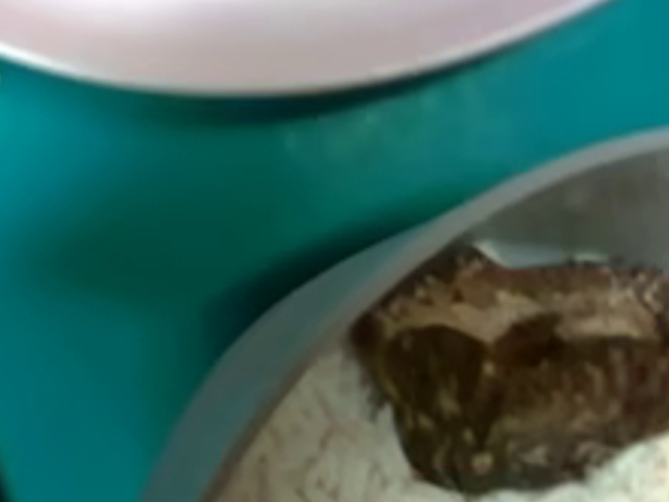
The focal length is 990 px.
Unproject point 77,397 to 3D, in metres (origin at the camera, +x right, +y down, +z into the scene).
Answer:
(-0.041, 0.023, 0.151)

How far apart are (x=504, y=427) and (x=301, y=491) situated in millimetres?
28

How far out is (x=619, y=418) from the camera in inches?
4.61

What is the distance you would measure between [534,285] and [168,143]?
59mm

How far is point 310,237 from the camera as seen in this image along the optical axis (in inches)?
6.06

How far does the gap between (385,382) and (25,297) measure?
60mm

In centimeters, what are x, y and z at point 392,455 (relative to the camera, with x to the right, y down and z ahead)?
(0.7, 2.7, 13.1)

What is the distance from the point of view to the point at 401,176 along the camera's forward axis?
0.508 feet

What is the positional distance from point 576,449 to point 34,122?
0.09 metres

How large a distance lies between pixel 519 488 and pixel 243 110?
0.07 m

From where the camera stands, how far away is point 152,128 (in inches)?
5.90

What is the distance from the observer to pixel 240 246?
15.2cm

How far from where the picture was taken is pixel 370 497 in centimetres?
13.0

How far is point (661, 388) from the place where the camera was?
0.386 ft

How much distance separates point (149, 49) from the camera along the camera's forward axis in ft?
0.44

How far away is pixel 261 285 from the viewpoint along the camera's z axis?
0.503 feet

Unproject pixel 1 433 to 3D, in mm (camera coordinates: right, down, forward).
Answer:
(-53, 29, 149)
